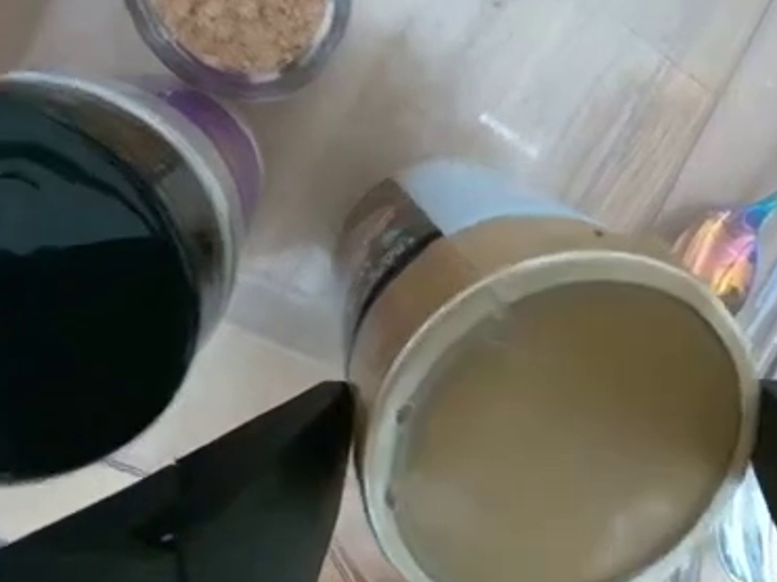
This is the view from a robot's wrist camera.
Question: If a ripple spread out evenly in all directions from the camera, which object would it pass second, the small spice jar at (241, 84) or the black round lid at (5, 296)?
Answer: the small spice jar

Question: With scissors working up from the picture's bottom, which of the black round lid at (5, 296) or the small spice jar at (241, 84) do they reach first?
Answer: the black round lid

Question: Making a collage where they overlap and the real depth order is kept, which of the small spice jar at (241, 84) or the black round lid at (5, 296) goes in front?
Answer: the black round lid

